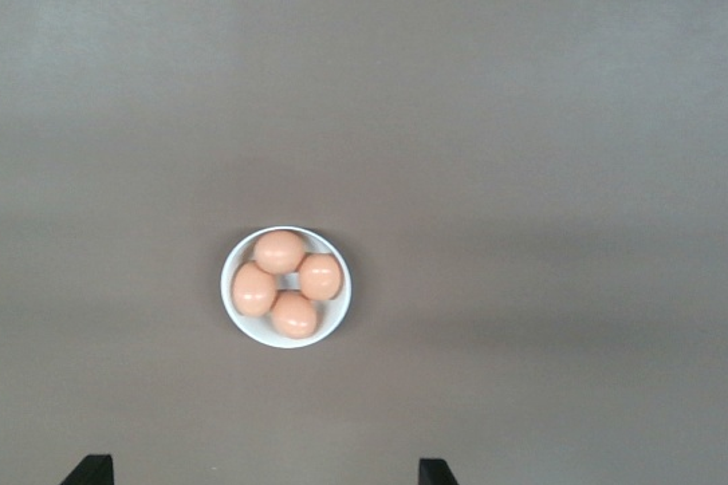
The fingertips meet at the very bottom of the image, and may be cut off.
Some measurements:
What's the distance between the gripper's fingertips and the bowl seen at x=258, y=328?
(A) 13in (B) 8in
=> A
What is the Euclidean distance from the gripper fingertips to the brown egg seen at x=294, y=315?
(A) 8in (B) 13in
=> B
